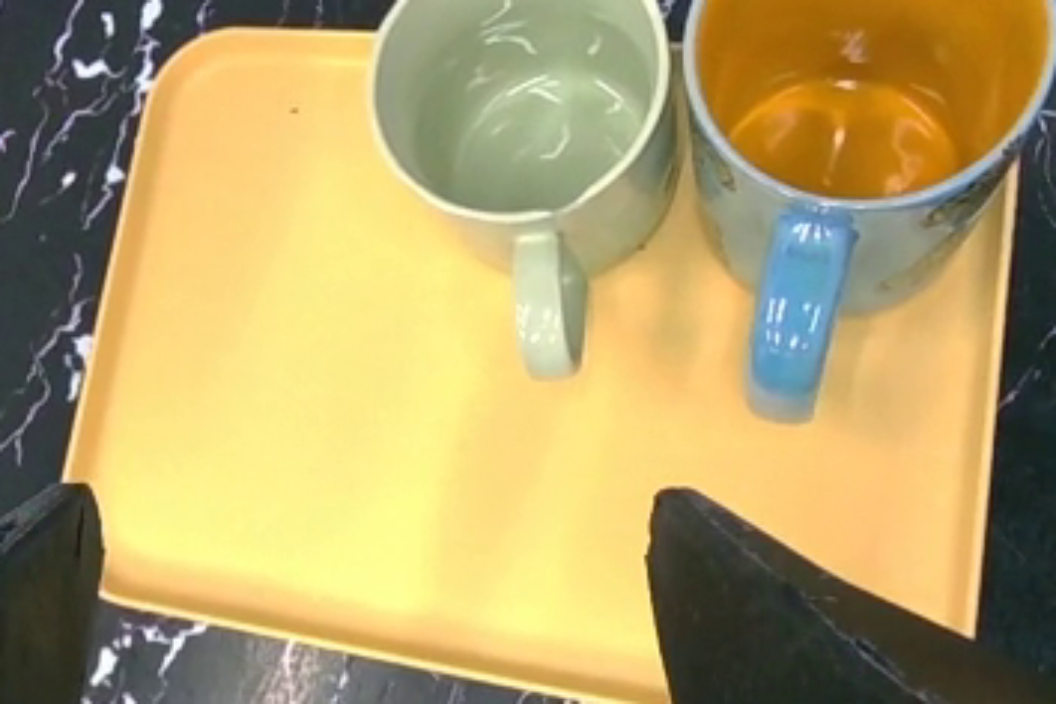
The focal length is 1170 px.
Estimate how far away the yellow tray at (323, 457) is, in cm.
40.0
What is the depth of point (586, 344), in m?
0.395
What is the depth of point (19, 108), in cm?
48.5
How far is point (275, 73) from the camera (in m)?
0.450
